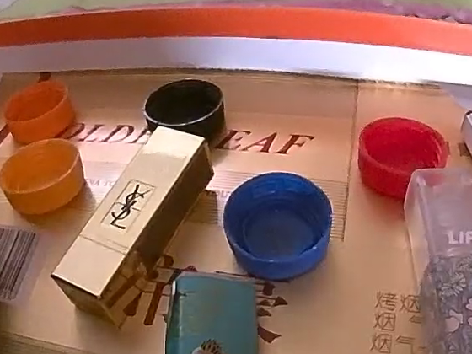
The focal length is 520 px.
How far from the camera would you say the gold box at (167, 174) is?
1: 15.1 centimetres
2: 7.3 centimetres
1

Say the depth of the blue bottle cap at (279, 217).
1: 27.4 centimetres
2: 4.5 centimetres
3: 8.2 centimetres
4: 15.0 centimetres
4

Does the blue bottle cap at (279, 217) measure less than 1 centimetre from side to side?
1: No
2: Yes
1

